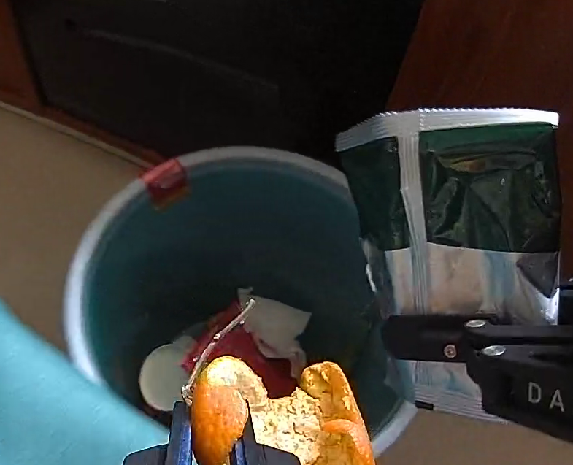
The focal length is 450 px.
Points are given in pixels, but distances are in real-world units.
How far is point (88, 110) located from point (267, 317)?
0.532 meters

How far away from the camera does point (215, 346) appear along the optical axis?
1.216 feet

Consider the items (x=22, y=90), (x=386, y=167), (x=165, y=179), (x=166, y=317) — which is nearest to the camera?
(x=386, y=167)

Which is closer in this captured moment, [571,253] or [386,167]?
[386,167]

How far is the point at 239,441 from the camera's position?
9.5 centimetres

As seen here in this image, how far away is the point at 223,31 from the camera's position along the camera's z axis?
1.556 ft

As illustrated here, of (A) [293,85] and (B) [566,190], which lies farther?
(A) [293,85]

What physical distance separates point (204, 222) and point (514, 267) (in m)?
0.249

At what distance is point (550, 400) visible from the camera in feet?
0.310

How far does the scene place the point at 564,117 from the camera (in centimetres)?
35.4

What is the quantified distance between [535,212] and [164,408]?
0.917 ft

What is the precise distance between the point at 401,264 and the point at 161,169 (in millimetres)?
182

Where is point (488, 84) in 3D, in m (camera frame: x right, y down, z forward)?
(0.192, -0.142, 0.376)

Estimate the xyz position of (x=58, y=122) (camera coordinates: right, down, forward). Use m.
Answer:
(-0.423, -0.226, 0.764)

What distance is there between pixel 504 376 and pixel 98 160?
32.34 inches

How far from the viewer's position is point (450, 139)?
156 mm

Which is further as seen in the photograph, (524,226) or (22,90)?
(22,90)

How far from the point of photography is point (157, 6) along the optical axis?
482 mm

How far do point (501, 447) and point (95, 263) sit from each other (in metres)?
0.688

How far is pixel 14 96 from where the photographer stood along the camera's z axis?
76.5 cm

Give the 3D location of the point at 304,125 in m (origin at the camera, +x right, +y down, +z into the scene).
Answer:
(0.024, -0.130, 0.534)

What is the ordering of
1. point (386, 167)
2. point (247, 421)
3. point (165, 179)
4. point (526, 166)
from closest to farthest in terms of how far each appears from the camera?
point (247, 421), point (526, 166), point (386, 167), point (165, 179)

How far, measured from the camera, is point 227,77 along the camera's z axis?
0.530 m
